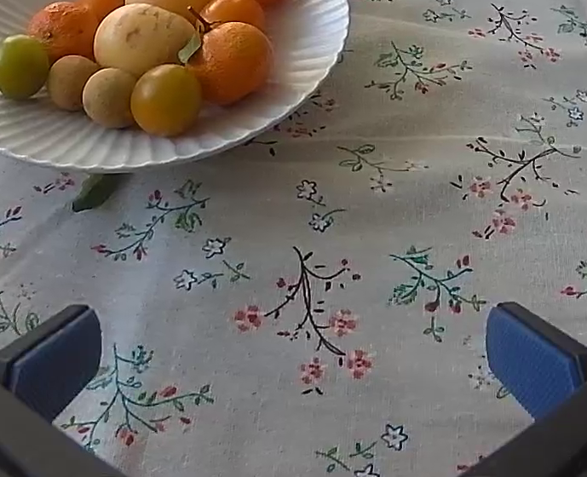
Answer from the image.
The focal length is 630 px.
How far back from the lens is the surface at x=342, y=307?
about 24.7 cm
Compute the depth of the surface at x=308, y=420 in camera coordinates.
about 22.3 cm
Estimate the camera's range to the surface at x=204, y=393.
about 22.7 cm
In the actual world, the surface at x=435, y=4 is how far from the surface at x=308, y=420?
about 25.7 cm
Of the surface at x=454, y=444 and the surface at x=435, y=4, which lies nearer to the camera?
the surface at x=454, y=444
